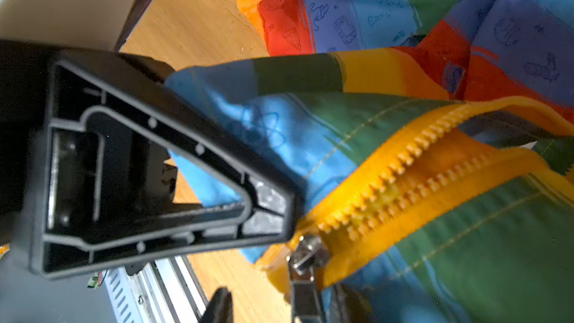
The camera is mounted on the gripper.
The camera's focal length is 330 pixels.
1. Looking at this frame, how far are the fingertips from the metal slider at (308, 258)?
Around 18mm to the metal slider at (308, 258).
